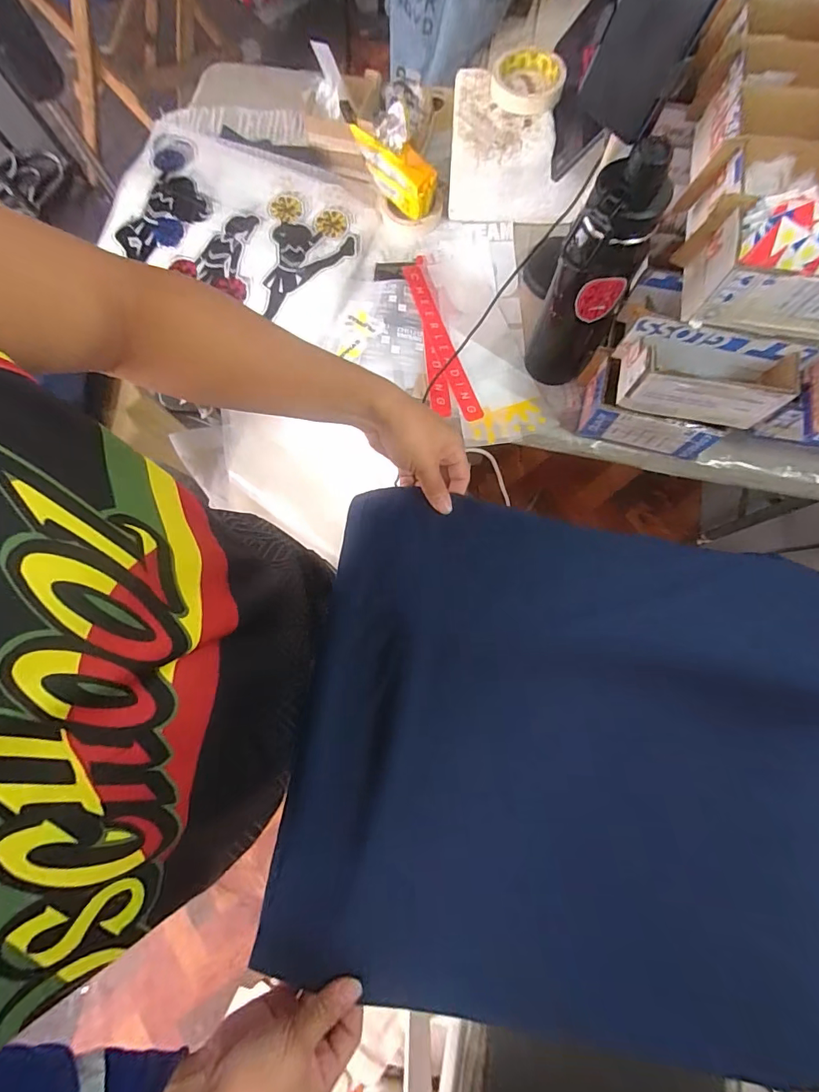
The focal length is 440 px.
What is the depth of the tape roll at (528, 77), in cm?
58.2
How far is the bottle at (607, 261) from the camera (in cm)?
49.5
